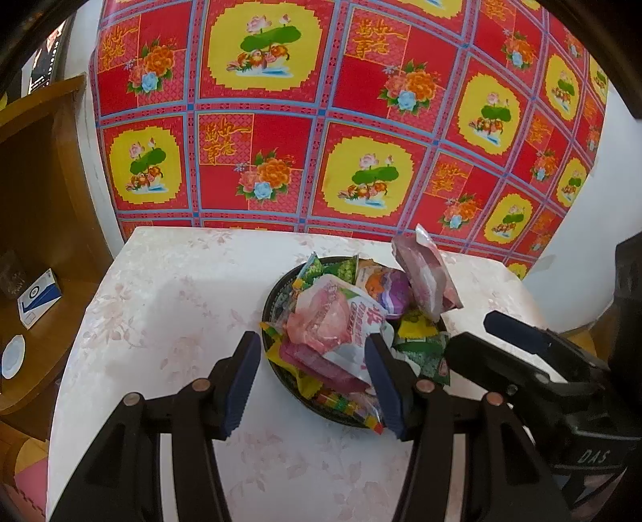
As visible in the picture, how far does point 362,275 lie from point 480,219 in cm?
28.0

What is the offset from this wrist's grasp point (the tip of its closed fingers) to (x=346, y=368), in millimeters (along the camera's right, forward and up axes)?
(20, 1, -19)

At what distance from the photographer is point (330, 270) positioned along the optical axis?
0.726 ft

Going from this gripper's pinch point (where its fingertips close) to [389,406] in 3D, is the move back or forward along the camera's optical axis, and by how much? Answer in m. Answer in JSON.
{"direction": "back", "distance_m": 0.052}

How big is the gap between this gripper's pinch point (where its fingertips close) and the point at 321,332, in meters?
0.01

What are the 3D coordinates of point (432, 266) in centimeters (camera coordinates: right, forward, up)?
(8.4, 15.4, 0.5)

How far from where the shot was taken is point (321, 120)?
9.16 inches

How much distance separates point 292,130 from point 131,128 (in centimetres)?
20.5

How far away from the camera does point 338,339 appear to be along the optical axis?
0.14m

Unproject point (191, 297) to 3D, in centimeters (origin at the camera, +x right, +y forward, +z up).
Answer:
(-11.4, 21.6, -2.3)

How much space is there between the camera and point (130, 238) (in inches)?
10.23

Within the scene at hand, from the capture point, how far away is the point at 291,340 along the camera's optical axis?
0.458 ft

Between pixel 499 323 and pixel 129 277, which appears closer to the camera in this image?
pixel 499 323

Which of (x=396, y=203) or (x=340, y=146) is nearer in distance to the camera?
(x=340, y=146)

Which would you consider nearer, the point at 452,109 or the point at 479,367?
the point at 479,367

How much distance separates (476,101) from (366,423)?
1.204 feet

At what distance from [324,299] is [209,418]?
0.11 metres

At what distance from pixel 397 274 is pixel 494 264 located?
11.29 inches

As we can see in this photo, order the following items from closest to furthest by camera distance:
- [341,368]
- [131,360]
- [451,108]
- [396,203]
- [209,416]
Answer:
[209,416] → [341,368] → [131,360] → [451,108] → [396,203]

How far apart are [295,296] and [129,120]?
0.960 feet

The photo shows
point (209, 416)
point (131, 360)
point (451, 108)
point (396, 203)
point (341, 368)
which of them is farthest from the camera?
point (396, 203)

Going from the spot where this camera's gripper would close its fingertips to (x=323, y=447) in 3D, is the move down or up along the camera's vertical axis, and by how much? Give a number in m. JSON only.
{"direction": "down", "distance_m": 0.090}

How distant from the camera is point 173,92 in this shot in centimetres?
18.6

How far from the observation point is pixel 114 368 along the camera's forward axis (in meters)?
0.15

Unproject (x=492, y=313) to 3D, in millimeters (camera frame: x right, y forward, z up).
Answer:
(140, 149, -31)

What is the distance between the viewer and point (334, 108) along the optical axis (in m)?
0.22

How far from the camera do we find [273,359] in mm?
165
